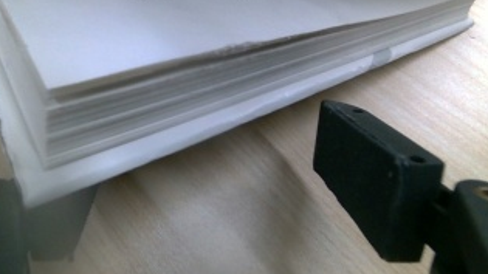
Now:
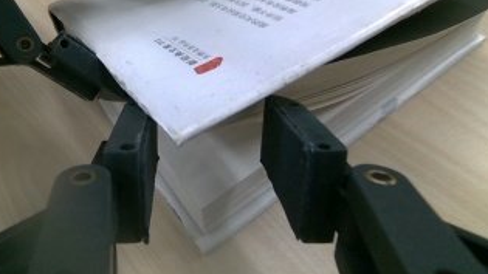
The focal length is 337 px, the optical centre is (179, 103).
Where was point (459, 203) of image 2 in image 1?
[432, 129]
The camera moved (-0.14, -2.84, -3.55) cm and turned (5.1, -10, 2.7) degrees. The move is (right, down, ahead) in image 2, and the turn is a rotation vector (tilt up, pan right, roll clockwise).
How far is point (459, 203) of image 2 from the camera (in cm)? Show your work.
In image 1: (432, 129)
Lens distortion: small
Without the rotation = (432, 129) rotated by (-5.1, 10, -2.7) degrees = (545, 151)
Parallax in x = 545 - 459 = 86 px
Pixels from centre = 545 - 179 = 366 px
Depth = (focal length × move right - pixels from centre × move ahead) / parallax = (337 × (-0.14) - 366 × (-3.55)) / 86 = (-47.18 - (-1299.3)) / 86 = 1252.12 / 86 = 14.6 cm
